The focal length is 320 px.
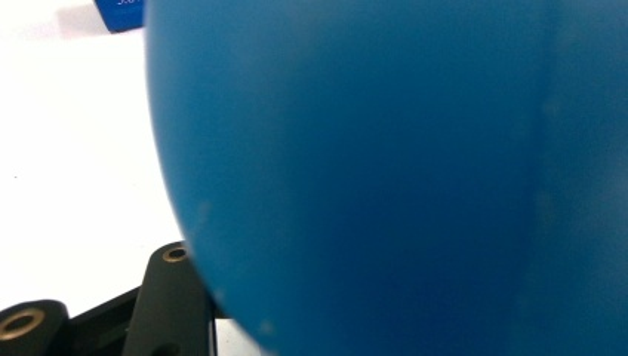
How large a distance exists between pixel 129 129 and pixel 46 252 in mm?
103

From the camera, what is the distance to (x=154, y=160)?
0.734 feet

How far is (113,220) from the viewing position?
0.192 metres

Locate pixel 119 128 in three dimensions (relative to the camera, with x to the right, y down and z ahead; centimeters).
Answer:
(-14.9, -3.8, 24.5)

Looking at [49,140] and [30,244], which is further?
[49,140]

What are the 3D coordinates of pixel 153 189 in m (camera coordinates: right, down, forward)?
(-0.104, 0.007, 0.208)

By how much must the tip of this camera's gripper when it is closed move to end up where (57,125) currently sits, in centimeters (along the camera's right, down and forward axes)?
(-20.7, -4.7, 13.4)

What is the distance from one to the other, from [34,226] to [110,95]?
13.1 centimetres

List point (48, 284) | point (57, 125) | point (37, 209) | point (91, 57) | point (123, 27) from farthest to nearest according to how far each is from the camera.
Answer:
point (123, 27) → point (91, 57) → point (57, 125) → point (37, 209) → point (48, 284)

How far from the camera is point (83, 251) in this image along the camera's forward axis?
0.178 metres

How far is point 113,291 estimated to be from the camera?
16.4 cm

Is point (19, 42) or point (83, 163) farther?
point (19, 42)

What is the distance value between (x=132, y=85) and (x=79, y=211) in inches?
5.30

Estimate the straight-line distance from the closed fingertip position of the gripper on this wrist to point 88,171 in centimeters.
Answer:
19.3

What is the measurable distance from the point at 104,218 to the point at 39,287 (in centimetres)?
4.5

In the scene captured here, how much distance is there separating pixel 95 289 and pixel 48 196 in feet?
0.268

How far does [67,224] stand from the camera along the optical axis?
0.189m

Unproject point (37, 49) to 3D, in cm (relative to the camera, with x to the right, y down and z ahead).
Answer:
(-27.8, -12.9, 32.2)

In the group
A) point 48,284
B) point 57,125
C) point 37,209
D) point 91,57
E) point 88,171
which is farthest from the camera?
point 91,57

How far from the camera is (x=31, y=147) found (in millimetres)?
230

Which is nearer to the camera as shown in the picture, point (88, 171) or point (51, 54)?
point (88, 171)

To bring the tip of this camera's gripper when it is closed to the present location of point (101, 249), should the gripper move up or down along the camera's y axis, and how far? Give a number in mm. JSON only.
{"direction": "down", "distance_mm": 34}

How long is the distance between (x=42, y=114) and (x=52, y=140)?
37 millimetres

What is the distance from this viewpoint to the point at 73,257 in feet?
0.577

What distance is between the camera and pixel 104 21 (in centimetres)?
33.3

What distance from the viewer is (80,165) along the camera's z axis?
0.220 meters
